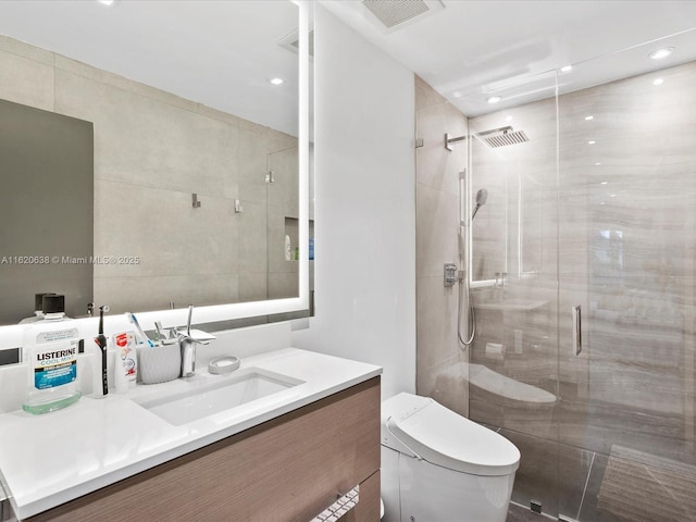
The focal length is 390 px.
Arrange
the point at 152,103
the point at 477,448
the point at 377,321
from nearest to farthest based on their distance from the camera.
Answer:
the point at 152,103 → the point at 477,448 → the point at 377,321

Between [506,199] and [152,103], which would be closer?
[152,103]

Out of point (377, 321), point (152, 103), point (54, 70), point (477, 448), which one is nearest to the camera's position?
point (54, 70)

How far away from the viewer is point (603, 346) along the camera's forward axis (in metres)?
2.04

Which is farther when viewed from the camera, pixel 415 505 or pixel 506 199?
pixel 506 199

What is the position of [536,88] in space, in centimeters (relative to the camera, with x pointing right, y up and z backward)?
(96, 87, -196)

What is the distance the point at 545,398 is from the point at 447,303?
0.67 metres

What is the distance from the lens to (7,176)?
33.3 inches

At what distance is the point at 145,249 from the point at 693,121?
7.69ft

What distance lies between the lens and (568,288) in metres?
2.04

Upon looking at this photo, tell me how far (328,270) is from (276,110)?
2.10 ft

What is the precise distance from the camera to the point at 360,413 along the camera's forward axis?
3.32ft

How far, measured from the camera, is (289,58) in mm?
1459

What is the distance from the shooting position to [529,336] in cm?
204

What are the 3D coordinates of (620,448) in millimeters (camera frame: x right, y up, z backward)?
(1349, -929, -1912)

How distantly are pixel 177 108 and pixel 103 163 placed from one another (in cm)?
29

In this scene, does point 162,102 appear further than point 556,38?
No

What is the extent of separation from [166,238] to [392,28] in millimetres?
1337

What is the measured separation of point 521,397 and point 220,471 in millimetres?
1785

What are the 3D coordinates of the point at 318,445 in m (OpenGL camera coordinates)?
(-0.07, -0.42, -0.87)

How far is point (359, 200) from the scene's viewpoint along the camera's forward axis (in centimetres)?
172

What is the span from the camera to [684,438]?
182 centimetres

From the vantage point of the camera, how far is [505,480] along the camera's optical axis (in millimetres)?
1334
